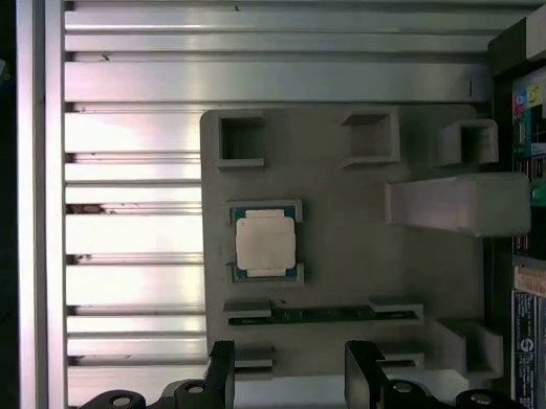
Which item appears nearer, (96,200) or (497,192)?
(497,192)

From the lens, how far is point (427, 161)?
322 mm

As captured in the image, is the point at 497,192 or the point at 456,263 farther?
the point at 456,263

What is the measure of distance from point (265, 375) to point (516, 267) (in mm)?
201

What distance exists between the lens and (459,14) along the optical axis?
0.33m

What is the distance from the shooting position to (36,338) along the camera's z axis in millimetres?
319

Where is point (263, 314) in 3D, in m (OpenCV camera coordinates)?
(-0.007, 0.078, 0.297)

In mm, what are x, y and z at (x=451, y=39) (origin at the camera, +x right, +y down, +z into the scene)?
(142, -132, 328)

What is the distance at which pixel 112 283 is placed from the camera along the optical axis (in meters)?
0.32

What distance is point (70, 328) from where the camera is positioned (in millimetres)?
322

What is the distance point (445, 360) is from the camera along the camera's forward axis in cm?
30.8

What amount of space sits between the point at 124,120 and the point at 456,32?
0.895 feet

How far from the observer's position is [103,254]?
1.058 ft

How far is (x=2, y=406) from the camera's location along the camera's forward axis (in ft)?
3.70

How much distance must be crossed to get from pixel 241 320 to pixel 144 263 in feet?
0.29

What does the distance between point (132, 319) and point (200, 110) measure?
0.17m

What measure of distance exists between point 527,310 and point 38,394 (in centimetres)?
38.0

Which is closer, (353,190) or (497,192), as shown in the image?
(497,192)

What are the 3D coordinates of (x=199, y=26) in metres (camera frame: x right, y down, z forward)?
(-0.057, -0.140, 0.321)

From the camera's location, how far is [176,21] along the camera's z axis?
32.0cm

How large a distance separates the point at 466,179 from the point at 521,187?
0.075 ft
